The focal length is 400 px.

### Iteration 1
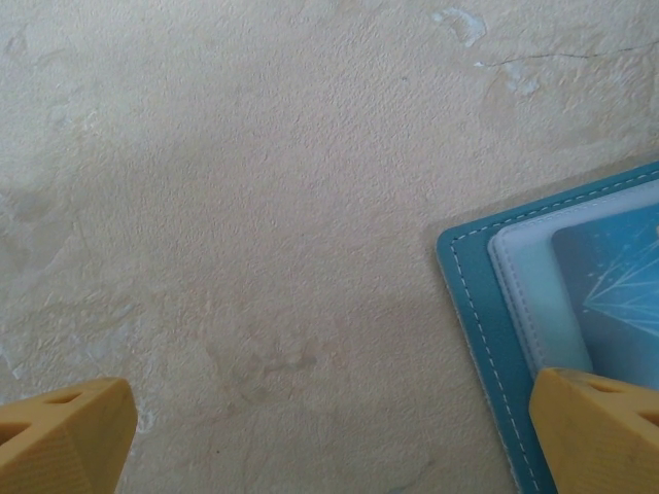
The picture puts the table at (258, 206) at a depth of 11.6 cm.

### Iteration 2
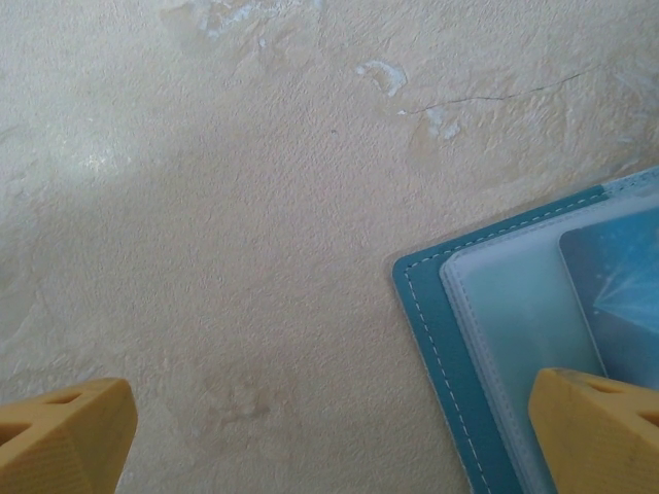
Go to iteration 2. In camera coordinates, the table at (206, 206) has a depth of 12.4 cm.
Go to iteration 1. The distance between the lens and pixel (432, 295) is 10.6 cm.
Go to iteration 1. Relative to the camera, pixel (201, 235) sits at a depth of 11.8 cm.
